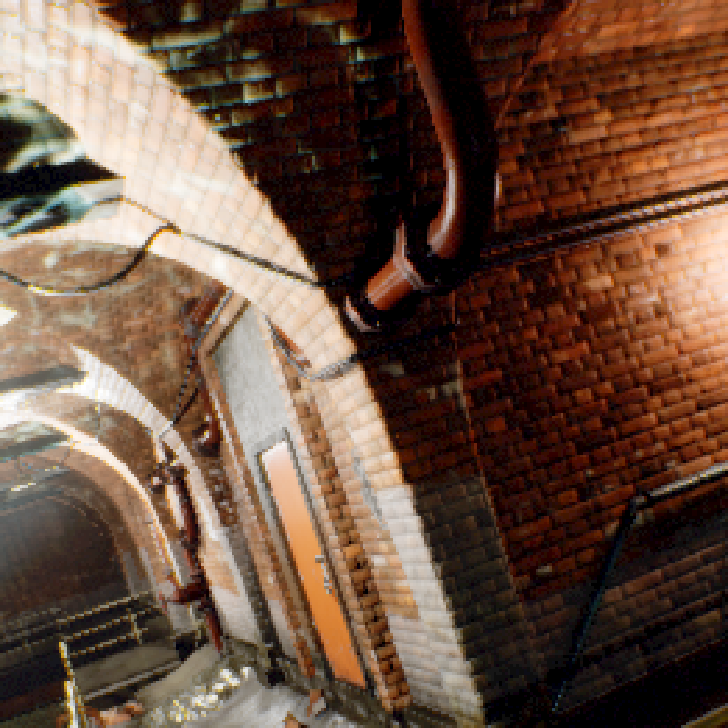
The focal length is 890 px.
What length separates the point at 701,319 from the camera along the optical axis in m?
5.91

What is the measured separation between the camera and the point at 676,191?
605 cm

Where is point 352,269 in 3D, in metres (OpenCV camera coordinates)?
(-0.06, -0.46, 4.72)

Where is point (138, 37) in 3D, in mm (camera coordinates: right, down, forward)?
(-917, -1283, 3801)

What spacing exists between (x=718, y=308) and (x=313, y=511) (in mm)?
3194

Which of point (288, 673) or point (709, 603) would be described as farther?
point (288, 673)

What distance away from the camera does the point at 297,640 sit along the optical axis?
26.8ft

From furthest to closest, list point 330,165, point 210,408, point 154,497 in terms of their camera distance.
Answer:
1. point 154,497
2. point 210,408
3. point 330,165

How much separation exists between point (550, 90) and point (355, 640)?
4.09 meters

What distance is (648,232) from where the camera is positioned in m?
5.91

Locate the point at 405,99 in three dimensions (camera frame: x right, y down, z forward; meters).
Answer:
(0.20, -1.24, 4.55)

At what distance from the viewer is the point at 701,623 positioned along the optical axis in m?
5.43

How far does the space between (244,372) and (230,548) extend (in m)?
2.87

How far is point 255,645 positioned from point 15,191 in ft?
24.9

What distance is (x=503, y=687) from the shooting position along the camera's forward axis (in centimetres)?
471

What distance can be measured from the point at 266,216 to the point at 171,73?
0.83m

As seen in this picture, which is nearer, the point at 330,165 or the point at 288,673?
the point at 330,165

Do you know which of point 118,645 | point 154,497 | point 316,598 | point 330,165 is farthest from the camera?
point 118,645

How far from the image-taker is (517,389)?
536 centimetres

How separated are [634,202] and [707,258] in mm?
626

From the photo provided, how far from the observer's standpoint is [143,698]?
42.5ft

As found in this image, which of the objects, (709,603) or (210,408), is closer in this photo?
(709,603)

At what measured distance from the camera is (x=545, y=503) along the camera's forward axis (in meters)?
5.25
